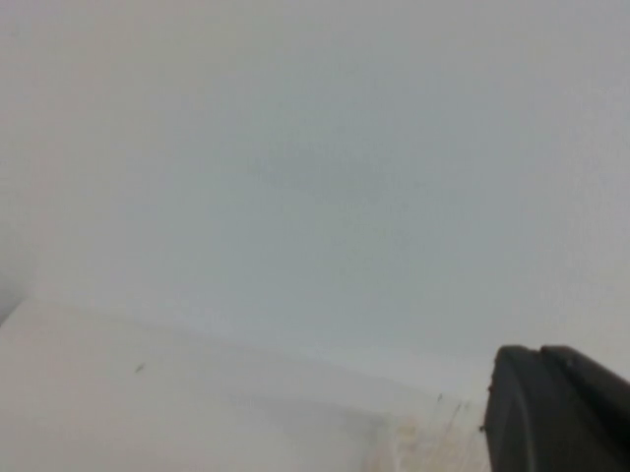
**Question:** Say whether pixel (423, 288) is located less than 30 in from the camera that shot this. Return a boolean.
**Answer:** true

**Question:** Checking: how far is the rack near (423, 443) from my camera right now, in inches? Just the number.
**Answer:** 21.0

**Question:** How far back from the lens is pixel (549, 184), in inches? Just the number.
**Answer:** 20.7

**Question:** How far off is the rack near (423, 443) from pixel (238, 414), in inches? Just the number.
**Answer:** 6.7

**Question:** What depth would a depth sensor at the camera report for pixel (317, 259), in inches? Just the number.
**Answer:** 23.1

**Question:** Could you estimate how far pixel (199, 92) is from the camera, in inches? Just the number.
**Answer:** 20.6

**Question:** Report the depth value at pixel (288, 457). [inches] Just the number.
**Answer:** 20.5

